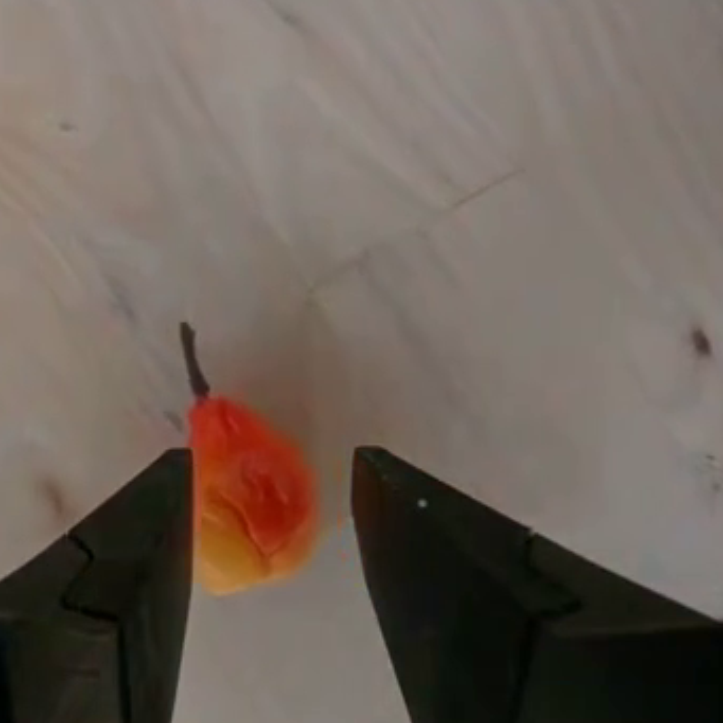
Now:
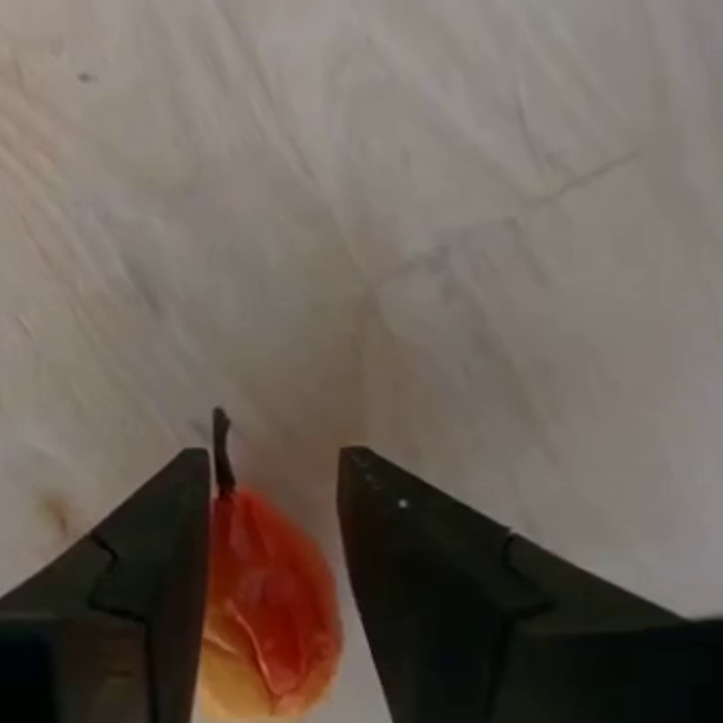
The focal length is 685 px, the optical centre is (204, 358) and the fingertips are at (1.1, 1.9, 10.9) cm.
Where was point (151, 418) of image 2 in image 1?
[130, 411]
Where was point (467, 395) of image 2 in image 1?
[397, 376]
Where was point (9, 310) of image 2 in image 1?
[8, 325]
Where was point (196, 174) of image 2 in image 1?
[161, 203]
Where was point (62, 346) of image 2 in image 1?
[53, 353]
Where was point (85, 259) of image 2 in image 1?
[71, 278]
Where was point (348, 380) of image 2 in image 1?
[296, 367]
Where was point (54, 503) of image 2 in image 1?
[49, 486]
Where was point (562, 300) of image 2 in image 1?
[468, 294]
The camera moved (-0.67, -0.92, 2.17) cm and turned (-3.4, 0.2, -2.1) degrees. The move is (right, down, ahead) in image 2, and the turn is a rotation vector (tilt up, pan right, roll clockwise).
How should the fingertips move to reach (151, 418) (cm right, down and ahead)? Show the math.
Match in image 1: (130, 411)
Lens distortion: small
Without the rotation = (130, 411) rotated by (3.4, -0.2, 2.1) degrees = (127, 367)
Parallax in y = 367 - 418 = -51 px
Pixels from centre = 367 - 358 = 9 px
Depth = (focal length * move down - pixels from centre * move ahead) / parallax = (685 * (-0.92) - 9 * 2.17) / (-51) = (-630.2 - 19.53) / (-51) = -649.73 / (-51) = 12.7 cm
Right of the camera = (x - centre x) * depth / focal length = (151 - 204) * 12.7 / 685 = -1.0 cm
Down from the camera = (y - centre y) * depth / focal length = (418 - 358) * 12.7 / 685 = 1.1 cm
Offset = (right, down, depth) - fingertips = (-1.0, 1.1, 12.7) - (1.1, 1.9, 10.9) = (-2.1, -0.8, 1.8) cm
Would closing now pinch that exact spot? no
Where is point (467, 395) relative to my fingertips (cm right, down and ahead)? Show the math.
Match in image 1: (397, 376)
Lens distortion: small
Without the rotation = (397, 376) rotated by (3.4, -0.2, 2.1) degrees = (394, 342)
Parallax in x = 394 - 467 = -73 px
Pixels from centre = 394 - 204 = 190 px
Depth = (focal length * move right - pixels from centre * move ahead) / parallax = (685 * (-0.67) - 190 * 2.17) / (-73) = (-458.95 - 412.3) / (-73) = -871.25 / (-73) = 11.9 cm
Right of the camera = (x - centre x) * depth / focal length = (467 - 204) * 11.9 / 685 = 4.6 cm
Down from the camera = (y - centre y) * depth / focal length = (395 - 358) * 11.9 / 685 = 0.6 cm
Offset = (right, down, depth) - fingertips = (4.6, 0.6, 11.9) - (1.1, 1.9, 10.9) = (3.5, -1.3, 1.0) cm
Would closing now pinch that exact spot? maybe
